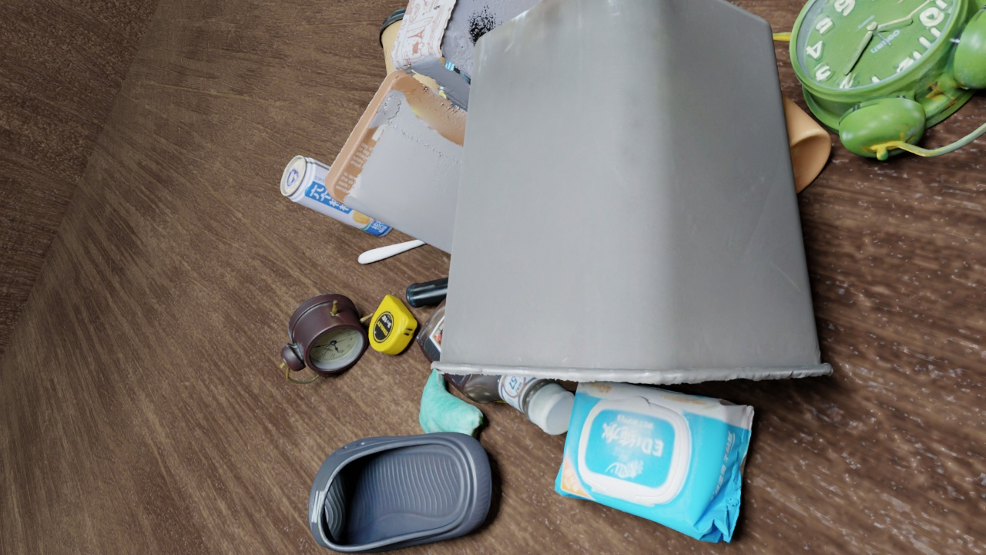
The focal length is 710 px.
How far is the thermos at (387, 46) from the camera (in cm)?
85.0
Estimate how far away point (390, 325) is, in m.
0.755
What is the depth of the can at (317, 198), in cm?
83.2
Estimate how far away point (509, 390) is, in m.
0.595
